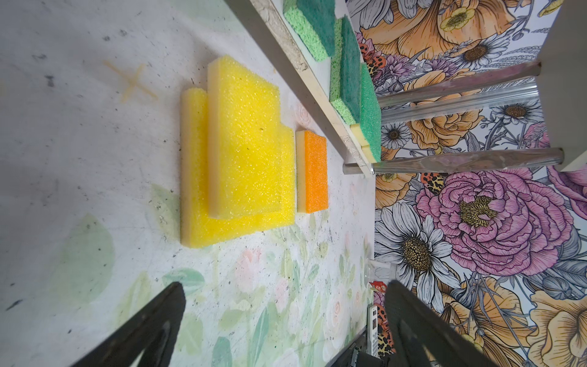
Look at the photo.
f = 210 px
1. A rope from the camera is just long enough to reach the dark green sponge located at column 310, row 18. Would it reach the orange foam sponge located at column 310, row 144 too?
no
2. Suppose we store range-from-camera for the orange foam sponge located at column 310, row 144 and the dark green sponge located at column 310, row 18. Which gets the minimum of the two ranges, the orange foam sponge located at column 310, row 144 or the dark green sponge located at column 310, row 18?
the dark green sponge
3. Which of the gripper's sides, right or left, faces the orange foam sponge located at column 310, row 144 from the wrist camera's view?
right
